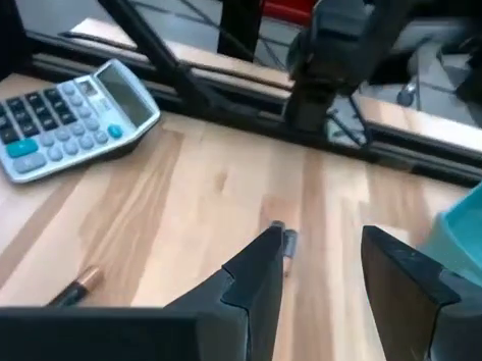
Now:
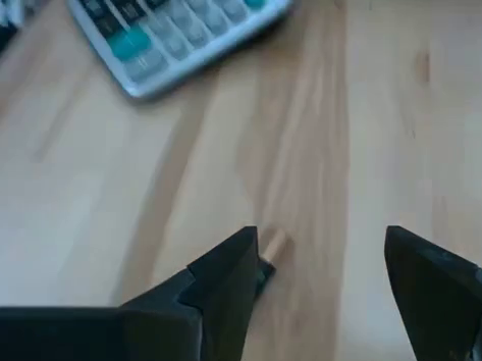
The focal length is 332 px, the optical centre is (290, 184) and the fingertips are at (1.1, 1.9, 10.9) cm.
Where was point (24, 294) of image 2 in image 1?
out of view
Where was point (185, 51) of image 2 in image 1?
[61, 158]
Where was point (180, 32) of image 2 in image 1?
[61, 146]
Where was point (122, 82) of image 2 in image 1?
[9, 171]
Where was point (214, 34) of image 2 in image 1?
[84, 149]
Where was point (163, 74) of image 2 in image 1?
[40, 170]
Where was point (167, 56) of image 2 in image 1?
[47, 159]
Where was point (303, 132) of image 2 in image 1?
[131, 214]
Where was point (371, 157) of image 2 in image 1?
[172, 232]
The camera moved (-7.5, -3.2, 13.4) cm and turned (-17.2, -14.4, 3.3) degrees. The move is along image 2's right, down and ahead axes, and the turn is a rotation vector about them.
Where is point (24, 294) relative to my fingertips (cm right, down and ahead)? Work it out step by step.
In image 1: out of view, so can't triangulate
Estimated depth ≈ 15.3 cm
Right of the camera = (x - centre x) × depth / focal length = (24 - 290) × 15.3 / 332 = -12.3 cm
Down from the camera = (y - centre y) × depth / focal length = (294 - 184) × 15.3 / 332 = 5.1 cm
Offset = (right, down, depth) - fingertips = (-12.3, 5.1, 15.3) - (1.1, 1.9, 10.9) = (-13.4, 3.2, 4.4) cm
Would closing now pinch that exact spot? no
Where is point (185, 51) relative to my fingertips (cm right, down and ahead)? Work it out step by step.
In image 1: (61, 158)
Lens distortion: small, but the point shifts too little to triangulate reliably
Estimated depth ≈ 19.5 cm
Right of the camera = (x - centre x) × depth / focal length = (185 - 290) × 19.5 / 332 = -6.2 cm
Down from the camera = (y - centre y) × depth / focal length = (51 - 184) × 19.5 / 332 = -7.8 cm
Offset = (right, down, depth) - fingertips = (-6.2, -7.8, 19.5) - (1.1, 1.9, 10.9) = (-7.3, -9.7, 8.6) cm
Would closing now pinch that exact spot? no
